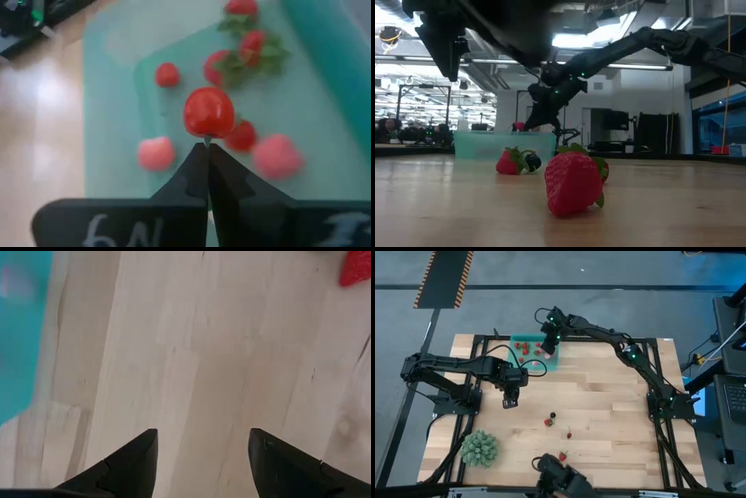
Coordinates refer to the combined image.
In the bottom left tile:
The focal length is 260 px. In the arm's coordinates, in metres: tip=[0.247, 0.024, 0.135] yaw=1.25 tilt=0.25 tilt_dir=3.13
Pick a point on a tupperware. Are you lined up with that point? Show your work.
Tupperware: at (3, 346)
Where the gripper would land: (204, 400)
Gap right in the picture ≈ -0.161 m
Gap up in the picture ≈ 0.050 m
Picture right, in the arm's axes = (cos(yaw), sin(yaw)) = (cos(1.25), sin(1.25)) = (0.315, 0.949)
Picture up, in the arm's axes = (-sin(yaw), cos(yaw)) = (-0.949, 0.315)
Move = gap right · picture right + gap up · picture up = -0.161 · (0.315, 0.949) + 0.050 · (-0.949, 0.315) = (-0.098, -0.137) m
New position = tip + move = (0.247, 0.024) + (-0.098, -0.137) = (0.149, -0.113) m
Length of the move = √((-0.098)² + (-0.137)²) = 0.168 m
Lined up (within 0.02 m)? 0.168 ≥ 0.02, so no
